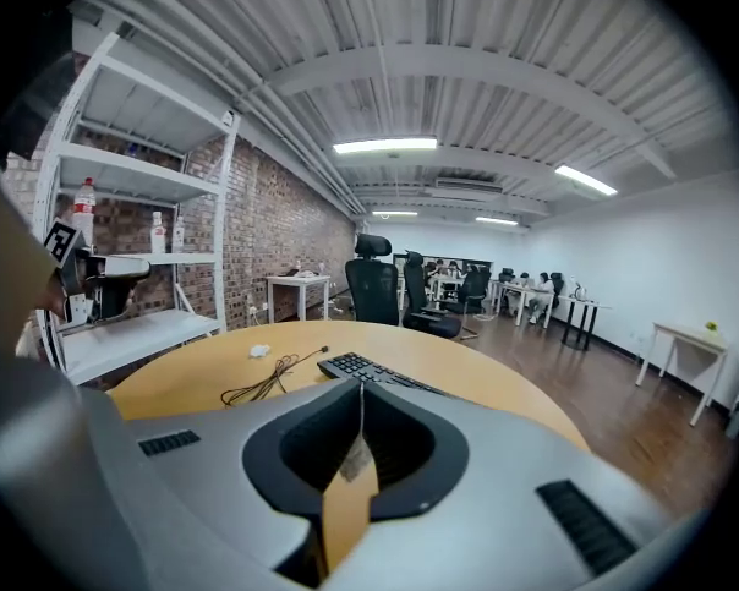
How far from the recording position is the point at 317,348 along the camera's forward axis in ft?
1.758

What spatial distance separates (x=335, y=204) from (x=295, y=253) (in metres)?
1.828

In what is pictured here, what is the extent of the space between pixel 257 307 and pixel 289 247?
3.315 ft

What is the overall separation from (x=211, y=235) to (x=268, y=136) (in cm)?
142.8

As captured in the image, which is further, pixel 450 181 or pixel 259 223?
pixel 450 181

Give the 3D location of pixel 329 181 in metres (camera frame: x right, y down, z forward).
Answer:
(-0.703, -2.035, 2.938)

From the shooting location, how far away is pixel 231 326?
167.7 centimetres

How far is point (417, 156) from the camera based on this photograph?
7.620 feet

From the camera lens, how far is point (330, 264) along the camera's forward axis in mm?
4129

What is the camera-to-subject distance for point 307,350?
0.514 metres

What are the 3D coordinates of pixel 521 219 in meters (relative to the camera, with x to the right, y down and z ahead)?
(4.088, -2.001, 3.934)

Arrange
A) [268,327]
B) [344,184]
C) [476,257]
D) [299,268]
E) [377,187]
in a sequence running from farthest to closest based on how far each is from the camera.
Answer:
[476,257] → [377,187] → [344,184] → [299,268] → [268,327]

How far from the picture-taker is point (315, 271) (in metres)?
3.430

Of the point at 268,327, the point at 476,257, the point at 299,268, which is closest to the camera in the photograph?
the point at 268,327

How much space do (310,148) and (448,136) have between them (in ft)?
6.385

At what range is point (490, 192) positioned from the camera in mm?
2877

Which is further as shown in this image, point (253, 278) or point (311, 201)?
point (311, 201)

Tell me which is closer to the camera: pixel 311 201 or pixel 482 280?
pixel 482 280

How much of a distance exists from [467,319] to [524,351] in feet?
4.332

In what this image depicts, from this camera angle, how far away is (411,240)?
4.680 metres

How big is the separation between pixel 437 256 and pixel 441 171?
2150 millimetres

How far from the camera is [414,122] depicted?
1814 mm

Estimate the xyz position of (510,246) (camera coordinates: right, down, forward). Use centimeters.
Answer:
(376.8, -128.1, 415.9)
